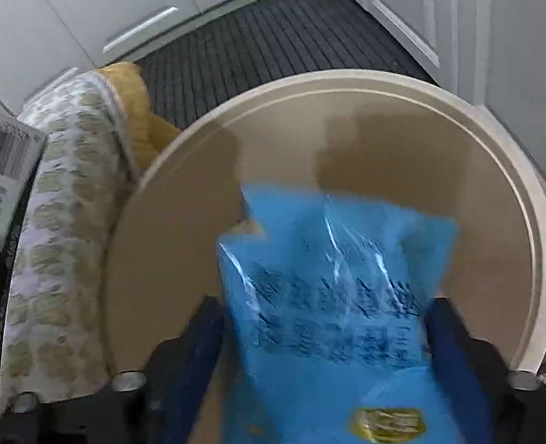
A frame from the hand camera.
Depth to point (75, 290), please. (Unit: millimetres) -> 176 mm
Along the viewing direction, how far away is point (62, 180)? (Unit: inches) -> 7.9 in
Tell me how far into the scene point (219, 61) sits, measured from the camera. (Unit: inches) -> 44.9 in
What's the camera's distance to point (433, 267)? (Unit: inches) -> 4.1 in
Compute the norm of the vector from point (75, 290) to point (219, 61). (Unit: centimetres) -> 111.0 cm
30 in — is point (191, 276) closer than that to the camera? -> yes
